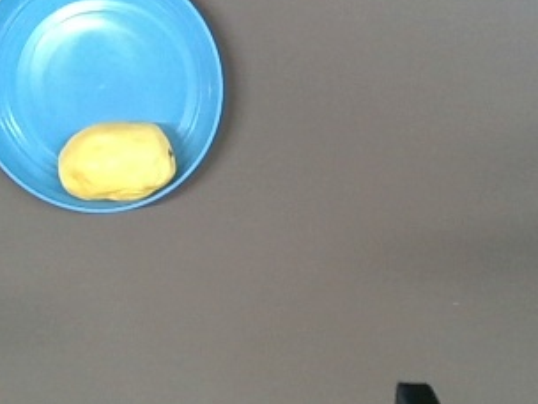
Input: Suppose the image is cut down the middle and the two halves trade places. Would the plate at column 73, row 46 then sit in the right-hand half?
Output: Yes
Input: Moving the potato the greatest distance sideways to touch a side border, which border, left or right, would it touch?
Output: Right
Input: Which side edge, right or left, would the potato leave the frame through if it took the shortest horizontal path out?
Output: Left
